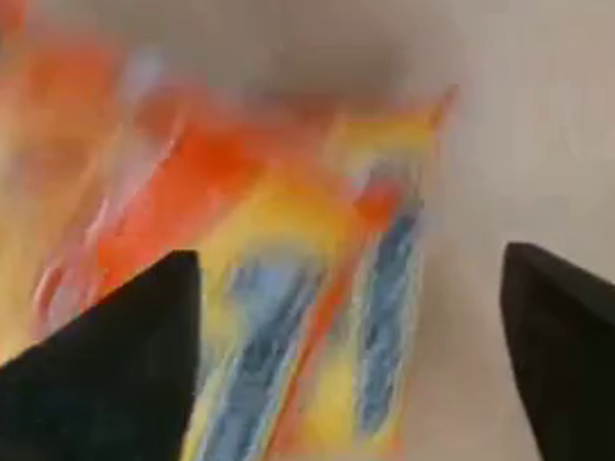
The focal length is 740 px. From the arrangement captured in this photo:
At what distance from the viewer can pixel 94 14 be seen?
217 mm

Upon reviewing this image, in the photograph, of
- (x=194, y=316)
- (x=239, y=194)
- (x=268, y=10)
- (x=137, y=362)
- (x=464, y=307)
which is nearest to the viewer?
(x=137, y=362)

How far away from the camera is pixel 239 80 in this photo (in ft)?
0.757

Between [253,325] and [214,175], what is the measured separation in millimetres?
38

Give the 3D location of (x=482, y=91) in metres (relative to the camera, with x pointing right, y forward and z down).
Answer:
(0.057, 0.242, -0.046)

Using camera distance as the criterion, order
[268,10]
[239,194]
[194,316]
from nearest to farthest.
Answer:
[194,316], [239,194], [268,10]

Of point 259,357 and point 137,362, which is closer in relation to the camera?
point 137,362

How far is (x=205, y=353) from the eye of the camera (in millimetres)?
181

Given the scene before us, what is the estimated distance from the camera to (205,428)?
191 mm

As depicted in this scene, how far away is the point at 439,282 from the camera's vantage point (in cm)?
27.2

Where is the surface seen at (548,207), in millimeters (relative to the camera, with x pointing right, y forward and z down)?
(84, 263, -8)

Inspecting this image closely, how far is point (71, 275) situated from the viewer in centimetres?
17.7

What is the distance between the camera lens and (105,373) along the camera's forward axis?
0.070 meters

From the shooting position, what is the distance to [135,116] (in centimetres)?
16.9

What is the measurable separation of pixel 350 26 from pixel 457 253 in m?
0.091

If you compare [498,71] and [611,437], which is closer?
[611,437]

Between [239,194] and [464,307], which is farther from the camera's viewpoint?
[464,307]

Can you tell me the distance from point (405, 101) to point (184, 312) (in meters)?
0.163

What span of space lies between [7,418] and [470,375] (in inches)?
9.82

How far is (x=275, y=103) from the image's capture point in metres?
0.236

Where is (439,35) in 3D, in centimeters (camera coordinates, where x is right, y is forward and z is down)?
(4.2, 23.2, -6.2)

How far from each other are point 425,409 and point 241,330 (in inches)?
5.47

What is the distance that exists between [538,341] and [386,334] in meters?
0.144
